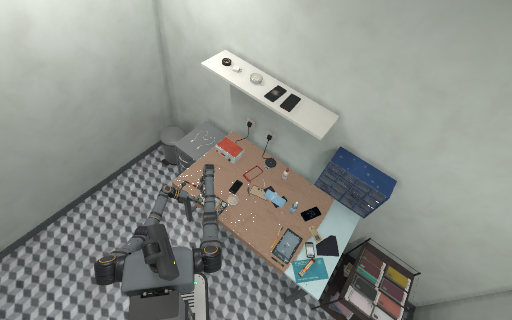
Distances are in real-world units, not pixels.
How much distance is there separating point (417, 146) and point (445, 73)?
40.6 centimetres

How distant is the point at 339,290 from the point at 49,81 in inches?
102.15

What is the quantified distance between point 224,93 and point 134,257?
4.564ft

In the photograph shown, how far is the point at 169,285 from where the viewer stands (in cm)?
102.5

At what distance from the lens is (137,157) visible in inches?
106.91

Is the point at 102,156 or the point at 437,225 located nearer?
the point at 437,225

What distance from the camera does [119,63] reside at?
192.8 cm

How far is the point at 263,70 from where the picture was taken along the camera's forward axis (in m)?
1.670

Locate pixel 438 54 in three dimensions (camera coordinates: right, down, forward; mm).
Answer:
(763, -441, 1063)

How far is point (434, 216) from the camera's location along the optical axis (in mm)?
1565

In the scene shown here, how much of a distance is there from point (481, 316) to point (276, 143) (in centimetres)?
175.6

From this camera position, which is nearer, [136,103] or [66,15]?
[66,15]

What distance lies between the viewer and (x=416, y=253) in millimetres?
1854

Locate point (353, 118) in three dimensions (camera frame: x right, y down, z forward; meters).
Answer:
(0.570, -0.243, 1.487)

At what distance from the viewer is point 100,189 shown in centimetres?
252.1

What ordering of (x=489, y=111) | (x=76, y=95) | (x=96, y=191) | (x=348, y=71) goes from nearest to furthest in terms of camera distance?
(x=489, y=111), (x=348, y=71), (x=76, y=95), (x=96, y=191)

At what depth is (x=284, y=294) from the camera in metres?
2.226

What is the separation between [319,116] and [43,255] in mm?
2462

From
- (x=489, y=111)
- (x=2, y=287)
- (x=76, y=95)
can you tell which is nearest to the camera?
(x=489, y=111)

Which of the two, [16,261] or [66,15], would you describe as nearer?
[66,15]

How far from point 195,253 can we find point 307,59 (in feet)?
3.839

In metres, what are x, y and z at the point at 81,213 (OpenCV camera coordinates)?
(-1.618, 0.496, 2.358)

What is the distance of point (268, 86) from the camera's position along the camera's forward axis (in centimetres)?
159.1
